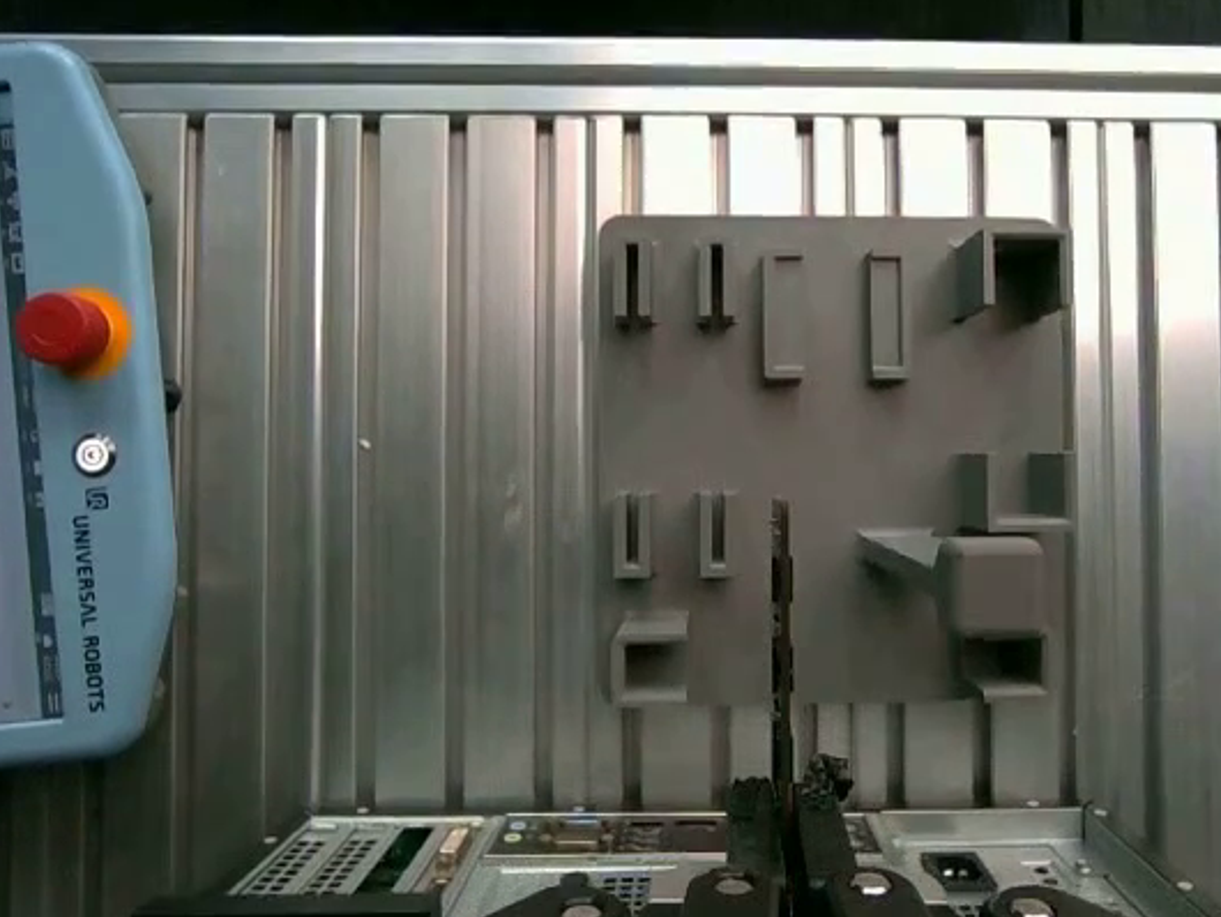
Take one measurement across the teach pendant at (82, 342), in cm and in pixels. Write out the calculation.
Actual size ≈ 28.4 cm
Edges: (82, 63), (82, 756)
Apparent size = 756 − 63 = 693 px
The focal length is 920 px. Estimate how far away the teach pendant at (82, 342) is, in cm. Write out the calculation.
Distance = focal length × actual size ÷ apparent size = 920 × 28.4 ÷ 693 = 37.7 cm
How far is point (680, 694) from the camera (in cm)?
36.9
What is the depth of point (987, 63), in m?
0.422
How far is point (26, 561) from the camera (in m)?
0.370
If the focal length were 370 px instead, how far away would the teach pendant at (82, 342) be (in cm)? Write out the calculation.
Distance = focal length × actual size ÷ apparent size = 370 × 28.4 ÷ 693 = 15.2 cm
